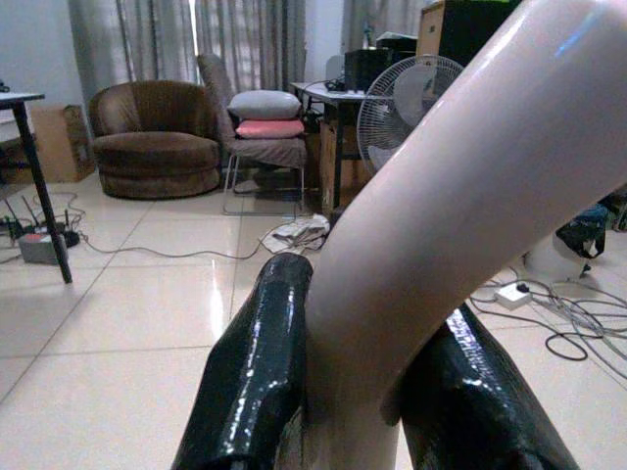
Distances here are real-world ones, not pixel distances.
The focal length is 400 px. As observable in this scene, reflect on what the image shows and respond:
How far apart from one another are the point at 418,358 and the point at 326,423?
22mm

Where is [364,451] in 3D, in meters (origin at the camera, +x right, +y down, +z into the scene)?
(0.010, 0.044, 0.078)

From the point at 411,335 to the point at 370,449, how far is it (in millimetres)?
33

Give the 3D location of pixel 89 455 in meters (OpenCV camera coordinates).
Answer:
(-0.473, 0.475, 0.833)

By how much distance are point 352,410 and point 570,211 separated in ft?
0.179

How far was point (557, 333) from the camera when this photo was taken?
1.204m

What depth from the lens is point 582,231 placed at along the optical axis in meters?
1.359

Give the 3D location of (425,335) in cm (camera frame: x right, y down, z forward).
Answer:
(1.8, 1.6, 6.2)

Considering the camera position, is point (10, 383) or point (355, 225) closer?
point (355, 225)

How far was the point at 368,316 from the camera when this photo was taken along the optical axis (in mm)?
60

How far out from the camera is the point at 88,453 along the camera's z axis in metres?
0.838

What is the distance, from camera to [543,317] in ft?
4.176

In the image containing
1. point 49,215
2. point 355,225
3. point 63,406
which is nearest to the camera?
point 355,225

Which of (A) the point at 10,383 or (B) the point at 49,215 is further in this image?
(B) the point at 49,215

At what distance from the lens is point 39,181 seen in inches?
49.81

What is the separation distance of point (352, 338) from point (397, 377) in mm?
12

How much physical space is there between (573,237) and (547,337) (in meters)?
0.403

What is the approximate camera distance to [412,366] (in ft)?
0.216

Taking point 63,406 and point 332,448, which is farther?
point 63,406

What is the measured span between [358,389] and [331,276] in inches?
0.80

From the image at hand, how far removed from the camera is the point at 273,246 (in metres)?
1.681

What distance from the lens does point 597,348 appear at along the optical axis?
1.141m

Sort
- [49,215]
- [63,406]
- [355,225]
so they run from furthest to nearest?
[49,215]
[63,406]
[355,225]
